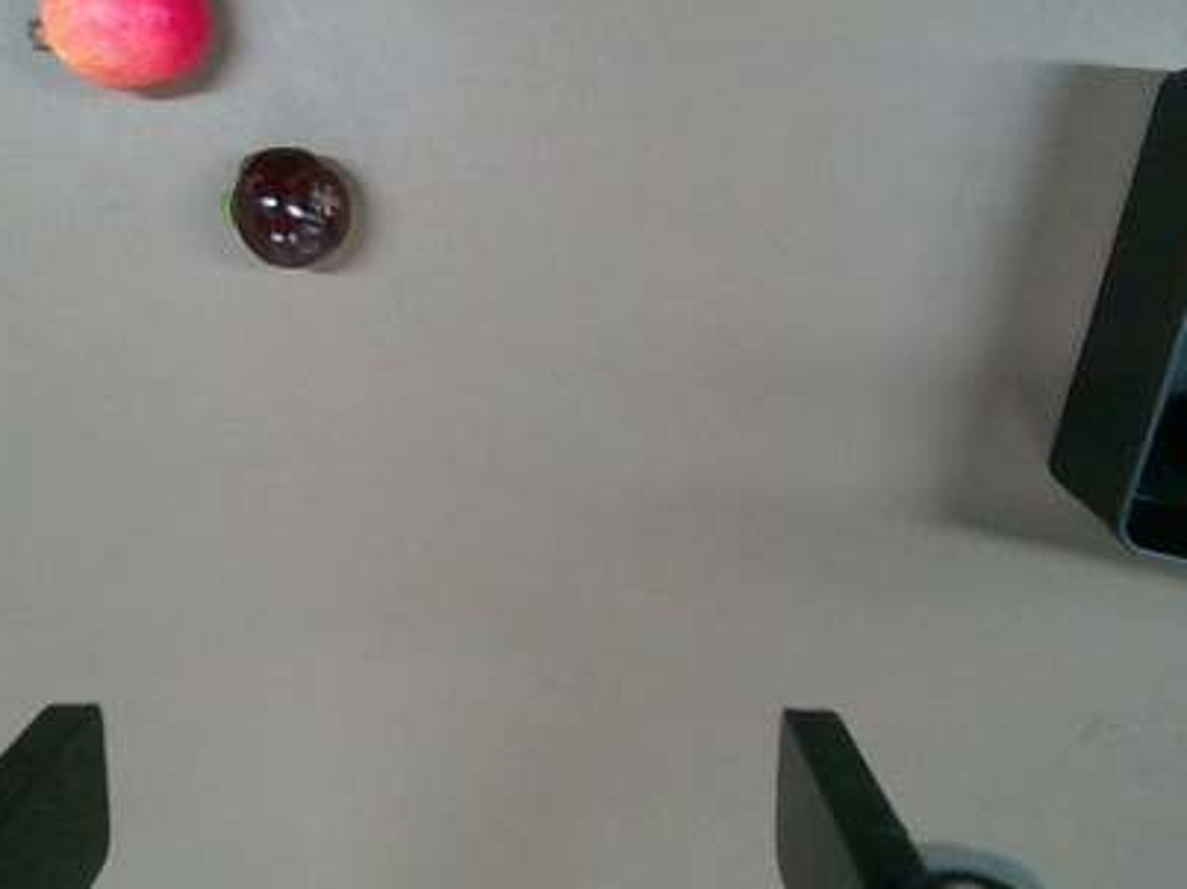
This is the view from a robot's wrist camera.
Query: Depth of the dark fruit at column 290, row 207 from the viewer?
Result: 561 millimeters
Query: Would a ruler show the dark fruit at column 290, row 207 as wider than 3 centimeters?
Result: yes
